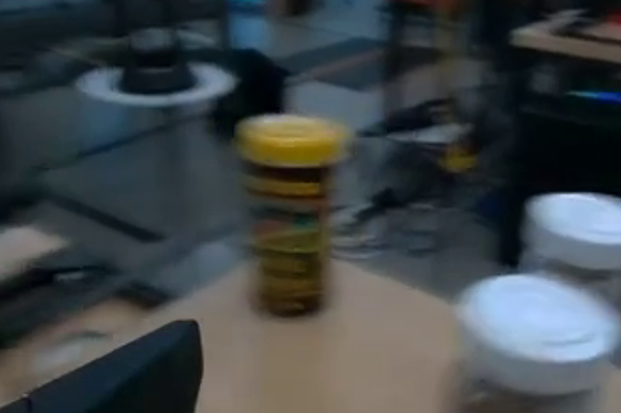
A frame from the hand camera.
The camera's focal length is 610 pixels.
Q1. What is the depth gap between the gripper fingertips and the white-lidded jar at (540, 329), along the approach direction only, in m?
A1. 0.075 meters

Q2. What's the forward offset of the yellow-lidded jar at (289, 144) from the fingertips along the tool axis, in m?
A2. 0.199 meters

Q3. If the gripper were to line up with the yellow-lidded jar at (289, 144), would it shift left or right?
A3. left

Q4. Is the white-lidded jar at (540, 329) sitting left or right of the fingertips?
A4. right

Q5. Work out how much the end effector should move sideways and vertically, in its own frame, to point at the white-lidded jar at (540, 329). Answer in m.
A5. right 0.047 meters and down 0.039 meters

